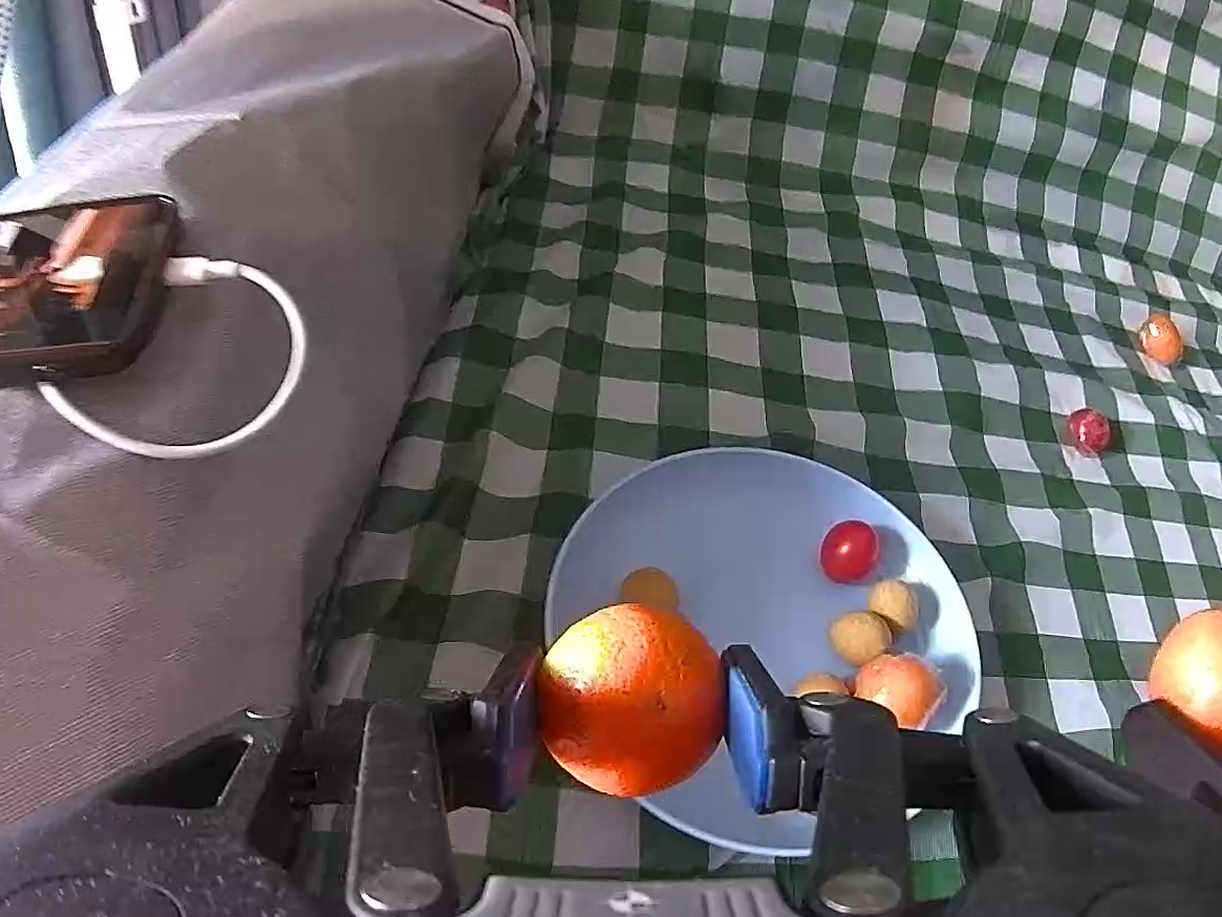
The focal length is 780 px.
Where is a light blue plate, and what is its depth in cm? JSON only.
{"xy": [736, 524], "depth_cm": 37.0}
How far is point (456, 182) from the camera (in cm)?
40.5
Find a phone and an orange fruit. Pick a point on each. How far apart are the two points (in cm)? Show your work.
Phone: at (55, 292), depth ≈ 18.9 cm
Orange fruit: at (631, 694), depth ≈ 12.3 cm
Offset in the image plane ≈ 20.2 cm
Depth offset = 18.9 - 12.3 = 6.6 cm
Total distance = √(offset in the image plane² + depth offset²) = √(20.2² + 6.6²) = 21.3 cm
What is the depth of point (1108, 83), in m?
0.517
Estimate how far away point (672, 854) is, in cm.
27.6
